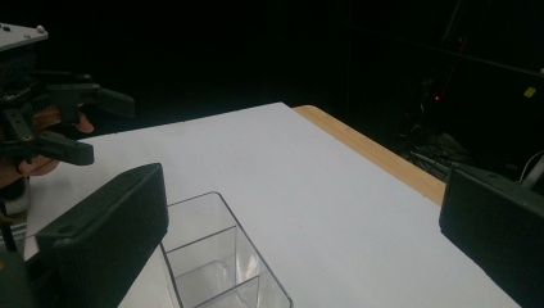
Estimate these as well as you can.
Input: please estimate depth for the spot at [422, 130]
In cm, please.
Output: It's roughly 199.3 centimetres from the lens.
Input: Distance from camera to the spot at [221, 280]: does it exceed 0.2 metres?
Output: yes
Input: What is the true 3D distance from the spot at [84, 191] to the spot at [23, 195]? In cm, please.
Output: roughly 6.3 centimetres
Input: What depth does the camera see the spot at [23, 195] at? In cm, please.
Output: Close to 34.9 centimetres.
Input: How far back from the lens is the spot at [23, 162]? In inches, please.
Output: 11.7 inches from the camera.
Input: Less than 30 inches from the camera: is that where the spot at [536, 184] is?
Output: no
